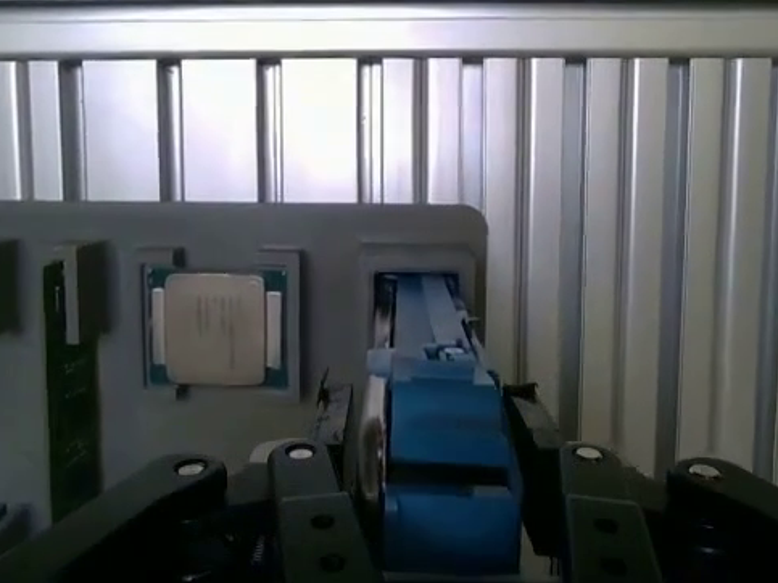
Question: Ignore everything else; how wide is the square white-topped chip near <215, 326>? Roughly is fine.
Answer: Looks like 0.04m.

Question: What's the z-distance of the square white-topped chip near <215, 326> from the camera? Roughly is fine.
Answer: 0.23m or so.

